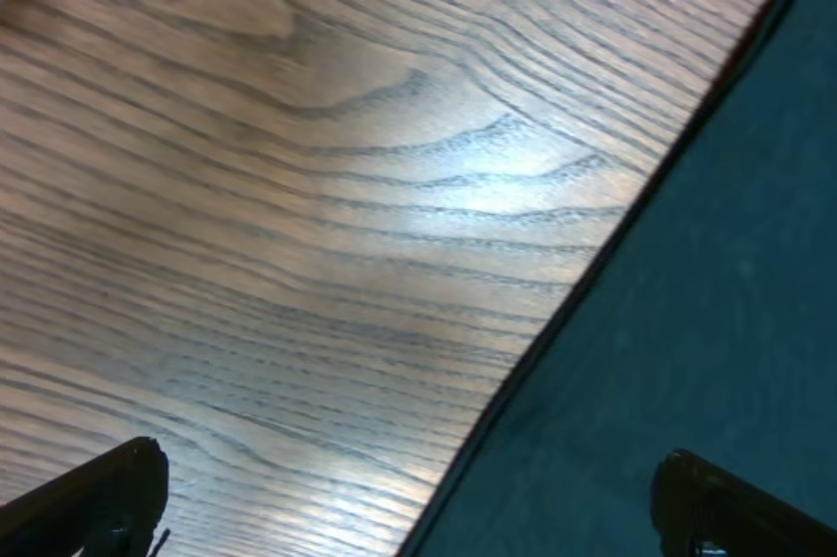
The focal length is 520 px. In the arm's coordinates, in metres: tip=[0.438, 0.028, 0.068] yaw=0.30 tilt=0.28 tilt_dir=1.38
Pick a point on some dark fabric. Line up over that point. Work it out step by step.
Dark fabric: pixel (733, 353)
Spot straight below the gripper: (380, 340)
Offset right in the image ~ 0.130 m
Offset up in the image ~ -0.009 m
Image right, in the arm's axes = (cos(yaw), sin(yaw)) = (cos(0.30), sin(0.30)) = (0.955, 0.296)
Image up, in the arm's axes = (-sin(yaw), cos(yaw)) = (-0.296, 0.955)
Move = offset right * image right + offset up * image up = 0.130 * (0.955, 0.296) + (-0.009) * (-0.296, 0.955) = (0.127, 0.030) m
Goal = tip + move = (0.438, 0.028) + (0.127, 0.030) = (0.565, 0.058) m
Length of the move = sqrt(0.127**2 + 0.030**2) = 0.130 m
Lined up before moving (within 0.02 m)? 0.130 >= 0.02, so no
